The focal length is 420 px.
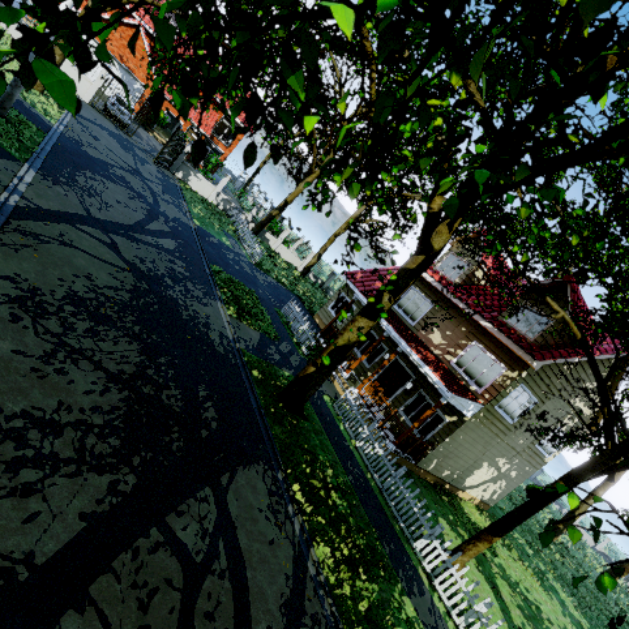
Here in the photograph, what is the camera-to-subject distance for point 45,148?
15.0m

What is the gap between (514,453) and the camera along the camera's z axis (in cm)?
1855

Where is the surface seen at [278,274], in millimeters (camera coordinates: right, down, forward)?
(-2388, -2535, 28210)

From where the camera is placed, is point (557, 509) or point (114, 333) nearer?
point (114, 333)

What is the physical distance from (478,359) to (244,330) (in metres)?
9.42

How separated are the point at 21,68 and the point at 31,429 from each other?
4.77 meters

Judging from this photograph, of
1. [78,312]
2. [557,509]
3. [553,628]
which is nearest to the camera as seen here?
[78,312]

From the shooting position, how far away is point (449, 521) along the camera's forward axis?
1509cm

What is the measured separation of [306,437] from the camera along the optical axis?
11.8m

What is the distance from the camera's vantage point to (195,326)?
40.6ft

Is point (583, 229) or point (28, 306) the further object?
point (28, 306)

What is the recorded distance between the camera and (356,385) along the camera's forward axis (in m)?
19.2

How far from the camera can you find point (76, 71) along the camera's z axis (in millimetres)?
26438

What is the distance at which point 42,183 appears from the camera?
1242 centimetres

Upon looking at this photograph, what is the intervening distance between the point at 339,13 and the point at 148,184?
76.2 feet

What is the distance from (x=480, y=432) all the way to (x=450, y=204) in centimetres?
1590

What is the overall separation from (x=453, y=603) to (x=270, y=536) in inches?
226

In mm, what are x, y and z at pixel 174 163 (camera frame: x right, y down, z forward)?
(-9962, -10549, 30702)

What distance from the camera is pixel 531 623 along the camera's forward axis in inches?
516

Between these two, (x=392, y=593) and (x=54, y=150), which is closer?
(x=392, y=593)

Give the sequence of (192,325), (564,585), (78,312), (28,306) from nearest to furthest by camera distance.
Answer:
(28,306)
(78,312)
(192,325)
(564,585)

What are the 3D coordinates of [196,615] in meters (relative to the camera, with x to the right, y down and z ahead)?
(-1.53, 3.91, 5.08)

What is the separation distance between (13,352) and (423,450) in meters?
14.2
